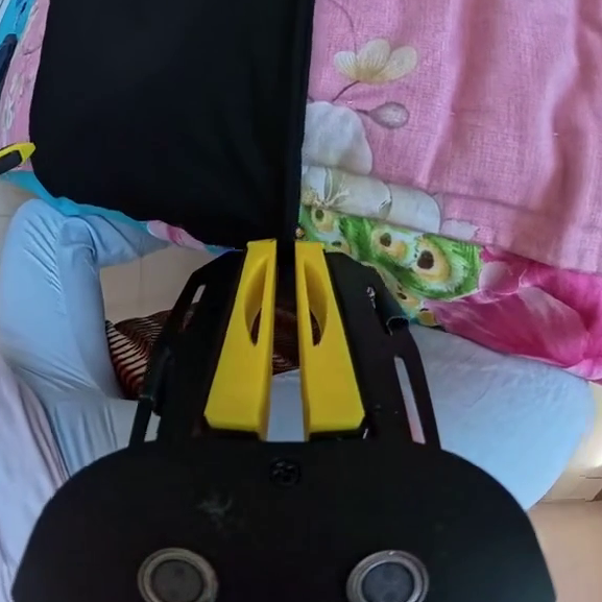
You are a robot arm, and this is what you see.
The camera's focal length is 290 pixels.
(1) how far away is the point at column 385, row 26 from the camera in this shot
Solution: 0.096 m
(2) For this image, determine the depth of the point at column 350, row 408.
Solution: 0.067 m
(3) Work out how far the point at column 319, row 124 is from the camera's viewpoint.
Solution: 0.128 m
